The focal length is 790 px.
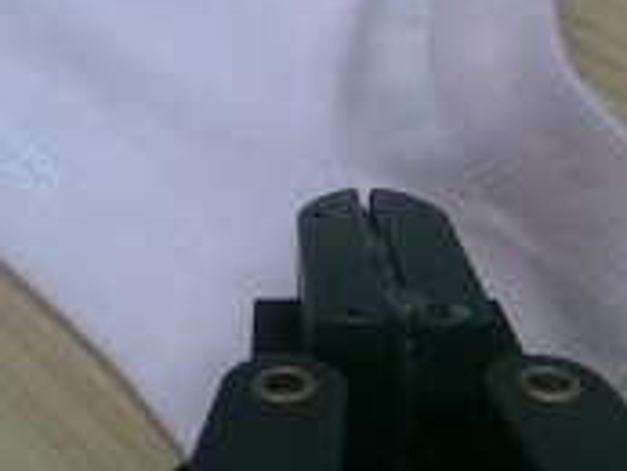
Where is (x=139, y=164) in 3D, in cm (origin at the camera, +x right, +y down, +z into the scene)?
(-2.8, -1.1, 12.5)

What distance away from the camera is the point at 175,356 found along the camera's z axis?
0.343 ft

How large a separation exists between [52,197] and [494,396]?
0.284 feet

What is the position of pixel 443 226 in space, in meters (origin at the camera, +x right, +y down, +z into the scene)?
(0.015, -0.001, 0.091)

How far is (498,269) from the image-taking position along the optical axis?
0.097 meters

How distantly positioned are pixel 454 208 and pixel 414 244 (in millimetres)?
15

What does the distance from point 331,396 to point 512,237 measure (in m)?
0.040

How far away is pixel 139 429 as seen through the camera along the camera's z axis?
0.109 metres

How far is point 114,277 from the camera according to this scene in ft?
0.396

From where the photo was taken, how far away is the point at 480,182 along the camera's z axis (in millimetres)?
99

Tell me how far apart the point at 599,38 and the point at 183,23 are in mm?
71

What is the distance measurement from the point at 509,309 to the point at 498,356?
0.020 metres

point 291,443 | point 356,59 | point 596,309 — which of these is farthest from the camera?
point 356,59

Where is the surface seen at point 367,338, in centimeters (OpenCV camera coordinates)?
(0.5, 1.0, 7.4)

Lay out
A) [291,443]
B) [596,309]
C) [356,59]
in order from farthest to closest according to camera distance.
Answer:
[356,59]
[596,309]
[291,443]

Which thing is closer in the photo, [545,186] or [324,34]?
[545,186]

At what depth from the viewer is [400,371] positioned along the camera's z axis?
0.075 m

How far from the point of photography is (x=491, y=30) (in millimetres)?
107

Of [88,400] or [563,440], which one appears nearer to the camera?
[563,440]

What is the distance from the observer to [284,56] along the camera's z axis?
0.134 meters

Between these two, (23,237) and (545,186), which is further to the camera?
(23,237)

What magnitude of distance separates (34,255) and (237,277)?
0.043 metres

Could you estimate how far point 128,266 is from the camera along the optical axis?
0.375 ft
